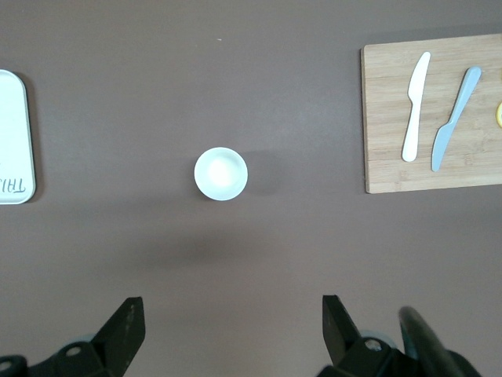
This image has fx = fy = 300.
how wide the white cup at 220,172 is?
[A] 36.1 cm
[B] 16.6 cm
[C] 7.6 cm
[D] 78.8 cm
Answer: C
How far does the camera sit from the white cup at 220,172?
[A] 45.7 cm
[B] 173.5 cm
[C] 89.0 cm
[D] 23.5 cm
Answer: A
